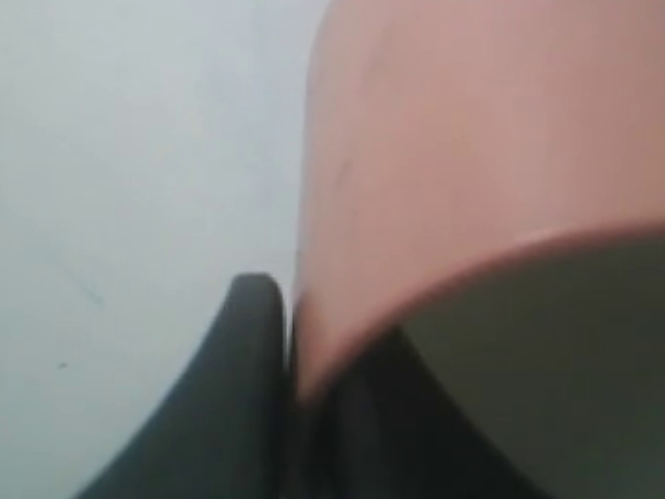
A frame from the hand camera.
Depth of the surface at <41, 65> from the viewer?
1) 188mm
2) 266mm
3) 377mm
1) 188mm
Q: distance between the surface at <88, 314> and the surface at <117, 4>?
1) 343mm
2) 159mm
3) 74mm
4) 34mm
3) 74mm
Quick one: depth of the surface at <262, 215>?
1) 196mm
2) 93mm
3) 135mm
1) 196mm
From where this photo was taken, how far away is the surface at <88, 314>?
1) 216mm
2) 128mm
1) 216mm
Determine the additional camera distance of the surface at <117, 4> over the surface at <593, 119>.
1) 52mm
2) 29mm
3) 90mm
3) 90mm
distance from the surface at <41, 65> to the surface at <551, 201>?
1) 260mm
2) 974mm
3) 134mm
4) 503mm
3) 134mm
